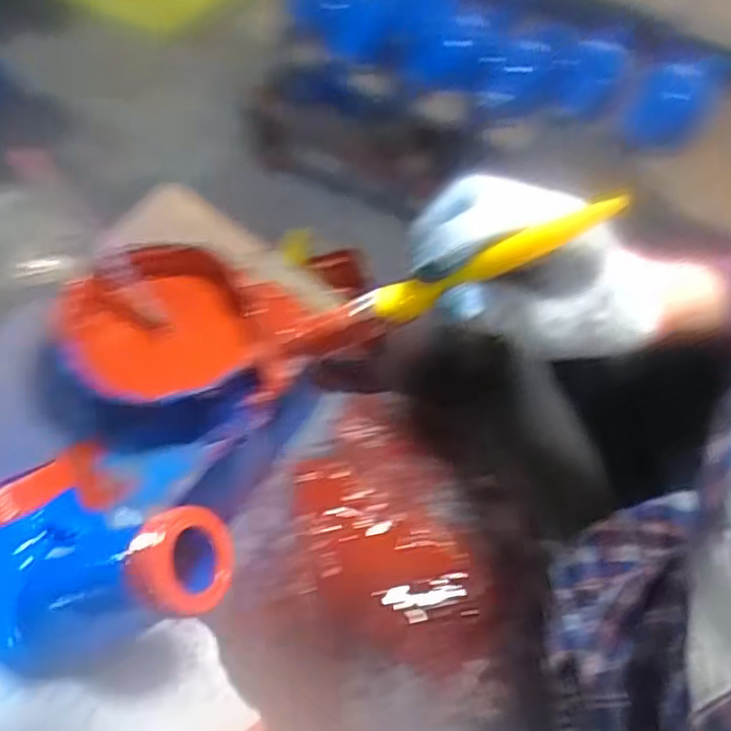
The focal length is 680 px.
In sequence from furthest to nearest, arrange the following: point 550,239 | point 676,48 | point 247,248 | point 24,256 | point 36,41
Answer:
point 36,41, point 24,256, point 676,48, point 247,248, point 550,239

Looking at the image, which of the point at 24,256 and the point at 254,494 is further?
the point at 24,256

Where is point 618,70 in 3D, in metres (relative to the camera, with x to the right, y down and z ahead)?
(0.300, -0.349, 0.806)

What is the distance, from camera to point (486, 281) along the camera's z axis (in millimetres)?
310

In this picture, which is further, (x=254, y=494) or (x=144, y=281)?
(x=254, y=494)

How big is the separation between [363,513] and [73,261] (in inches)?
24.87

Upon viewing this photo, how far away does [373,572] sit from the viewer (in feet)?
2.556

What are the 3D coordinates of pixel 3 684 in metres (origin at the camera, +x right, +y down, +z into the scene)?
(-0.137, 0.121, 0.259)

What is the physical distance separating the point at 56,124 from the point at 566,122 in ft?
2.844

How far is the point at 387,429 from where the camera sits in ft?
2.856

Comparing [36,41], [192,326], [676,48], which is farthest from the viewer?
[36,41]

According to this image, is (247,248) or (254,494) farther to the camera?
(254,494)

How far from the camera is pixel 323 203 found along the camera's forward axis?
112.4cm

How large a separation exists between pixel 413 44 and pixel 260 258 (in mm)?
374

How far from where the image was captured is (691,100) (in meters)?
0.821

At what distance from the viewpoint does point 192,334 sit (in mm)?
613

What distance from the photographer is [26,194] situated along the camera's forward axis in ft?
3.754

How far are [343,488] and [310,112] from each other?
1.788ft

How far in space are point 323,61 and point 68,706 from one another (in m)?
0.833

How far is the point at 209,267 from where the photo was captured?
0.647 meters

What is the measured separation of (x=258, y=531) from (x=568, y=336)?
0.568 meters

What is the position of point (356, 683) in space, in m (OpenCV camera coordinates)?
(-0.009, 0.334, 0.715)

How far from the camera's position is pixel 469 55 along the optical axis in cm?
84.6
